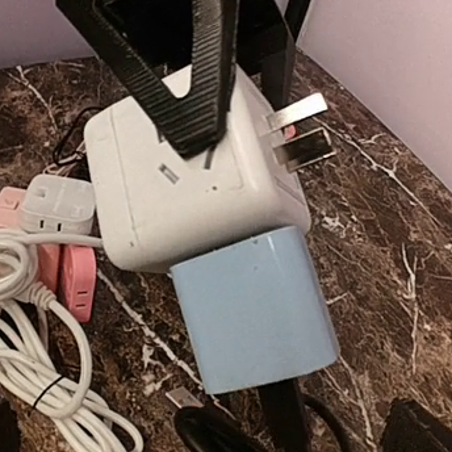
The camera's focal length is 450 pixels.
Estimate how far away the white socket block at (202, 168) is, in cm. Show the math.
Real size ≈ 5.8 cm
Edge pixels: (96, 198), (273, 148)
Size in the image = √((273 - 96)² + (198 - 148)²) = 184 px
Depth = focal length · real size / size in the image = 450 · 5.8 / 184 = 14.2 cm
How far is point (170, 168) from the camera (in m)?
0.131
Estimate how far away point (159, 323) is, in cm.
37.2
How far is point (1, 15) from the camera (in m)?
0.575
